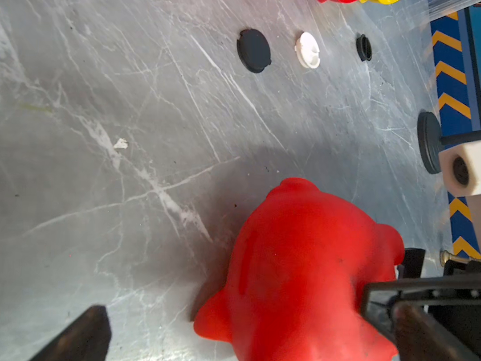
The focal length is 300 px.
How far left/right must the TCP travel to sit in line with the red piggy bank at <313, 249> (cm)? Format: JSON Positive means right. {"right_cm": 3.0}
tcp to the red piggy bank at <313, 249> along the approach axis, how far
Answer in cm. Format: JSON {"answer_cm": 5.3}
